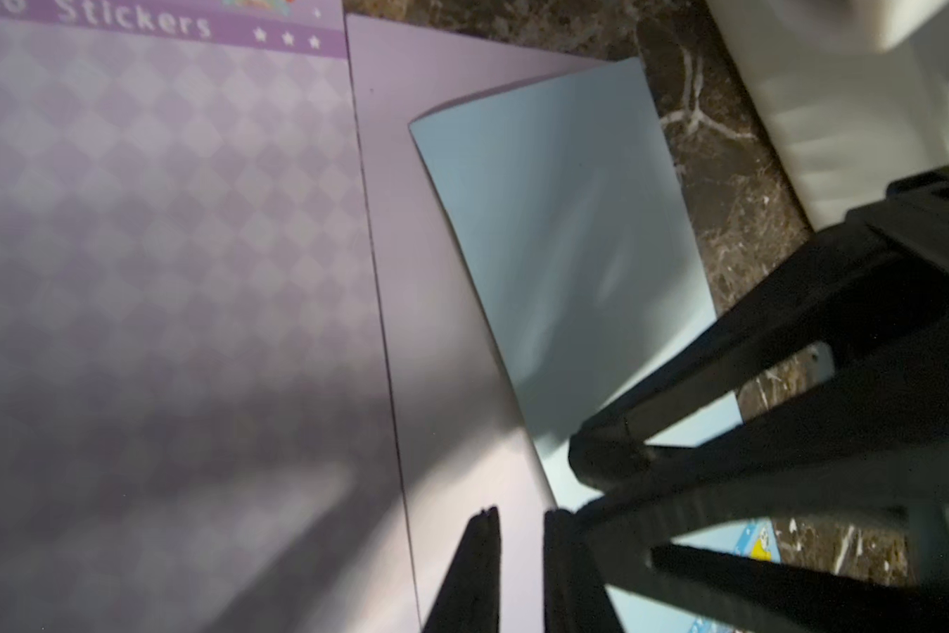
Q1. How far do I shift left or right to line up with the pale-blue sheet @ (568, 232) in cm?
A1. 1.6 centimeters to the right

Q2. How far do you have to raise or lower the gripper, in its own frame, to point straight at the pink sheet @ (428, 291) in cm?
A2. 3.0 centimeters up

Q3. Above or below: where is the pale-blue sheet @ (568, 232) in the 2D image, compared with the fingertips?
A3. above

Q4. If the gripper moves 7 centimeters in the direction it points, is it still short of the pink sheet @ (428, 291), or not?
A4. no

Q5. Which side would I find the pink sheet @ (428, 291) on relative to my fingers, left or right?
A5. left

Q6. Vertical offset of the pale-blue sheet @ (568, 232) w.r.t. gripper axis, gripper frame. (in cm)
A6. 3.1 centimeters up

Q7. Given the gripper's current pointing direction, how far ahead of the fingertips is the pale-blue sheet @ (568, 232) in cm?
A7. 7.0 centimeters

